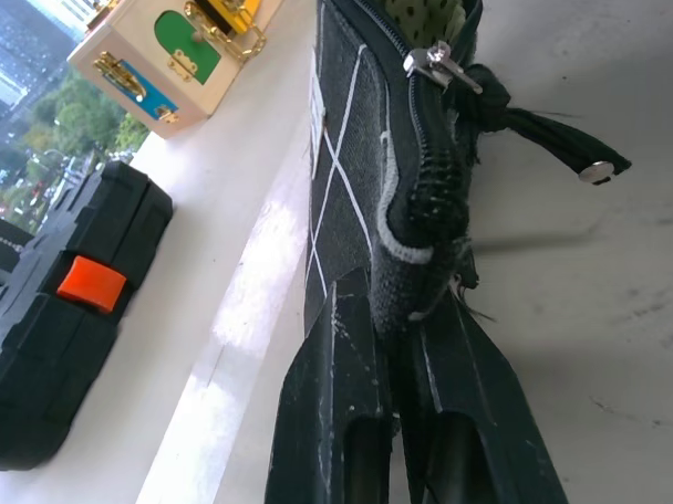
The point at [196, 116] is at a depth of 17.4 inches.
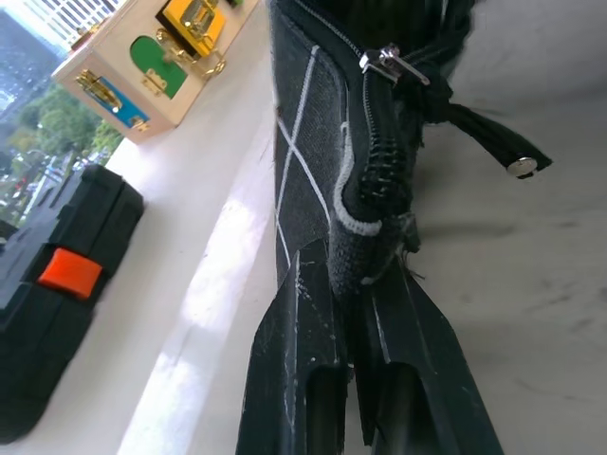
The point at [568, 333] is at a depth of 4.4 inches.
